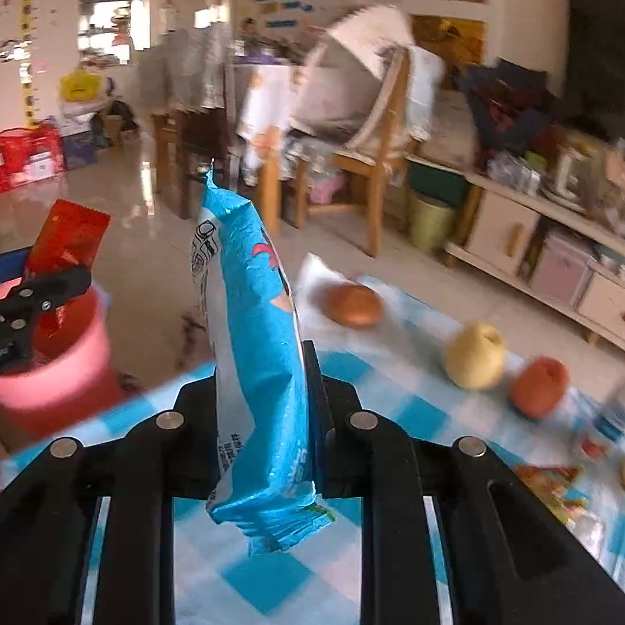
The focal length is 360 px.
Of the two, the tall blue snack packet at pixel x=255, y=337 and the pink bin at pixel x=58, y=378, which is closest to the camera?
tall blue snack packet

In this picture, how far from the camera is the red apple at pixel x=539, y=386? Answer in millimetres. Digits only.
295

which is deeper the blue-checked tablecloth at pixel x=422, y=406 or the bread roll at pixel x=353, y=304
bread roll

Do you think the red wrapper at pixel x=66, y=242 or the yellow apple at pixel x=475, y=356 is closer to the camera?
red wrapper

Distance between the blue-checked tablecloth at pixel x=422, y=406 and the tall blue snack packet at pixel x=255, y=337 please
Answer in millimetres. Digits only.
347

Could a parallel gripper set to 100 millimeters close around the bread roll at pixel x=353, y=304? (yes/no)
Yes.

